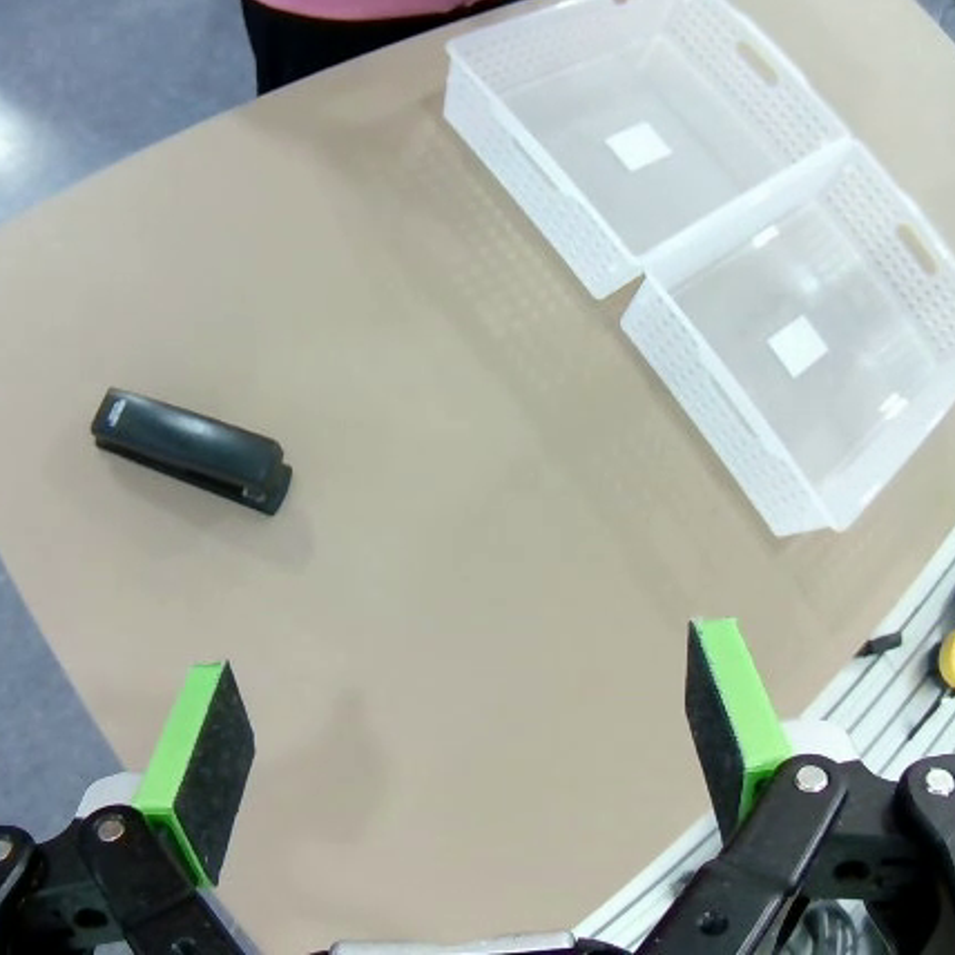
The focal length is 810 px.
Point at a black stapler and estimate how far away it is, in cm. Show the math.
Pixel: (233, 462)
Opposite edges: (99, 410), (289, 484)
Span in pixels = √((289 − 99)² + (484 − 410)²) = 204 px
True span ≈ 11.9 cm
Depth = focal length × true span / span in pixels = 810 × 11.9 / 204 = 47.2 cm
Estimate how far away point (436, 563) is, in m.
0.49
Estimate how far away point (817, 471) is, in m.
0.55
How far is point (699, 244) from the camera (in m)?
0.53
